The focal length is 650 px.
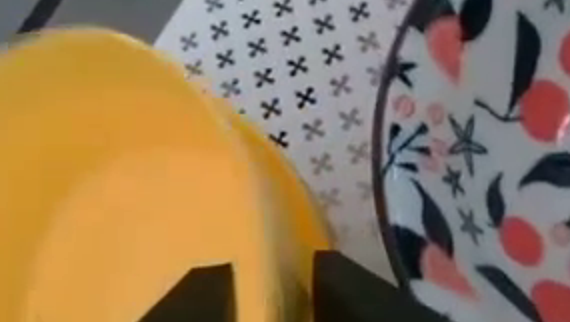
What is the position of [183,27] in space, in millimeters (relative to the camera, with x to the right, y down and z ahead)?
(-37, -48, 231)

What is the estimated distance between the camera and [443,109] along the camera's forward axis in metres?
0.128

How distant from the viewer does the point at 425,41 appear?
0.124 metres

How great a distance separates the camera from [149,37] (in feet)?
4.866

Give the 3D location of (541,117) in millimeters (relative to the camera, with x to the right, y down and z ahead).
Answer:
(53, -9, 144)

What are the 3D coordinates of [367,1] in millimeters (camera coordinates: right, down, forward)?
(26, -52, 214)

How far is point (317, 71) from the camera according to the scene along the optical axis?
21.1 centimetres

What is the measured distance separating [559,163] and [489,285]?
0.036 meters

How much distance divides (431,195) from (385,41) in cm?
9.4

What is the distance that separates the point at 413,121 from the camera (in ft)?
0.408

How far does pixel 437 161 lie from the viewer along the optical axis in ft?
0.418

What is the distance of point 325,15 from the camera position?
21.7 centimetres

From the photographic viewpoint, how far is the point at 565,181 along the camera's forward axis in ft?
0.478

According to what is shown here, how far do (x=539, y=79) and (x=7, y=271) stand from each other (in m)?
0.135

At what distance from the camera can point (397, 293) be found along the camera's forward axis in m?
0.090
